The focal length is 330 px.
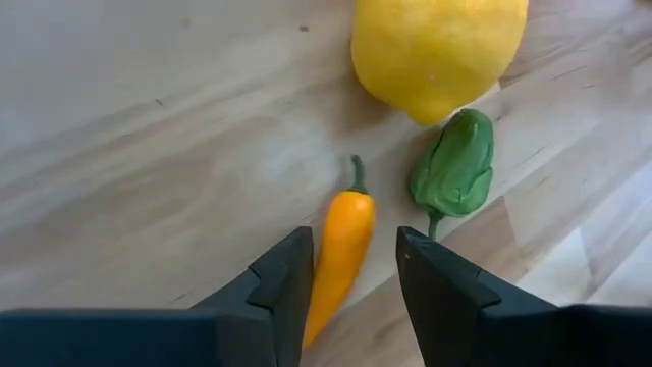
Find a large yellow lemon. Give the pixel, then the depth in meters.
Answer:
(438,46), 0.081 meters

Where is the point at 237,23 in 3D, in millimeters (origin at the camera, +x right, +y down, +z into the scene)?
(-27, -49, 98)

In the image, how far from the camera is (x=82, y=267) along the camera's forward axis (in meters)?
0.08

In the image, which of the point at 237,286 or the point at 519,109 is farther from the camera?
the point at 519,109

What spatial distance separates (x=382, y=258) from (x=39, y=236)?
102mm

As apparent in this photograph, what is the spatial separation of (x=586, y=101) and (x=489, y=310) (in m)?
0.18

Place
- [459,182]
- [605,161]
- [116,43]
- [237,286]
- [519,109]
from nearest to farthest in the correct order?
[237,286] → [116,43] → [459,182] → [519,109] → [605,161]

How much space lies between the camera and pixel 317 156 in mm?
111

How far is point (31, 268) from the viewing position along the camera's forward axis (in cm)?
7.9

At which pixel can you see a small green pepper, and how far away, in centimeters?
(455, 168), 11.5 centimeters

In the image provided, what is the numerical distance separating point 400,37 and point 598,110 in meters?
0.17

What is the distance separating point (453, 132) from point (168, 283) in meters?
0.11

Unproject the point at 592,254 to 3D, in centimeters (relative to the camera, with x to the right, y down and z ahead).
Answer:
(15.1, 3.9, 18.6)

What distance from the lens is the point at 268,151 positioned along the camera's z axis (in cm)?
10.4

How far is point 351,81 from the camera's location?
0.379 feet

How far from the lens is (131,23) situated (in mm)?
87

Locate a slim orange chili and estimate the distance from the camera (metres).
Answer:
(338,256), 0.103 metres

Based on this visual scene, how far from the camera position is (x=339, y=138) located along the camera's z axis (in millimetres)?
114

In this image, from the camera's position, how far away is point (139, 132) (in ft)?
0.29

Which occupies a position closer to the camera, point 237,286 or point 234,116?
point 237,286
